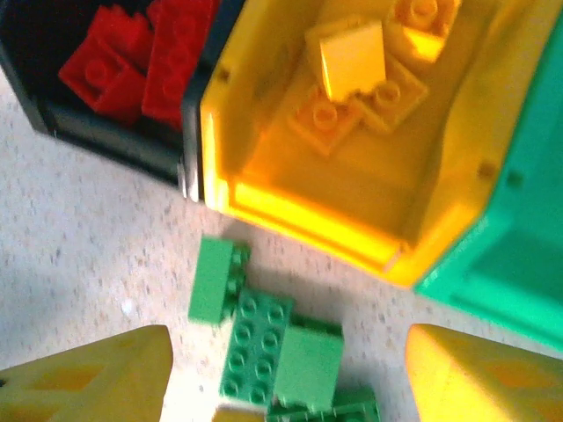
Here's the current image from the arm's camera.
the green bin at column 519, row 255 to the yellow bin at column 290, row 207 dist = 138 mm
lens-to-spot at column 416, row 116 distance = 209 mm
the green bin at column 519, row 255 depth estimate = 198 mm
